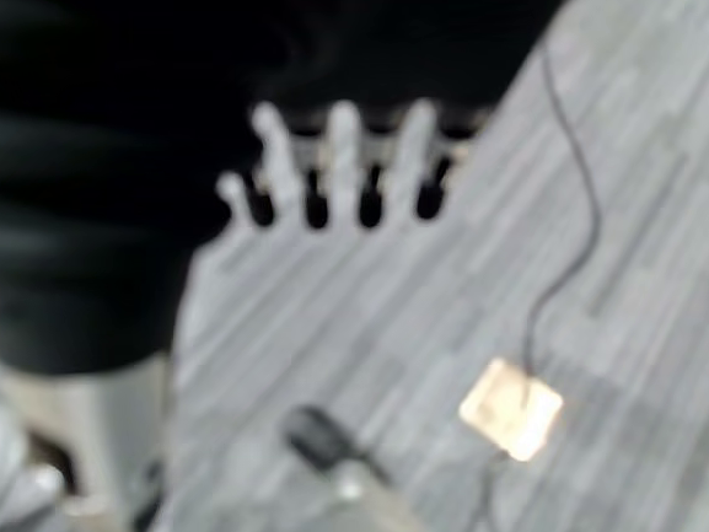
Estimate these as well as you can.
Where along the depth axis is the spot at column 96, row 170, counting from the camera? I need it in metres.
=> Roughly 0.067 metres.
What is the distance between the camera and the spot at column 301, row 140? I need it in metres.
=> Roughly 0.125 metres.
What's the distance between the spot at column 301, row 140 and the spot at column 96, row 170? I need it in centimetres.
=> Roughly 6.8 centimetres.
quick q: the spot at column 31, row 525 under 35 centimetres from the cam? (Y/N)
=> N.
